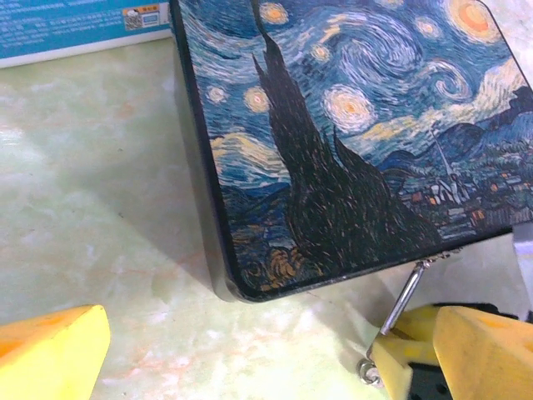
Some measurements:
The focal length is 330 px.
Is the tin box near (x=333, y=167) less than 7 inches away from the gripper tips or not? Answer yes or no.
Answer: yes
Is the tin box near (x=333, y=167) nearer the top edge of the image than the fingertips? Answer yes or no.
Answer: yes
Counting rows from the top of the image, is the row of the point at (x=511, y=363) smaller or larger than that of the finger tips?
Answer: larger
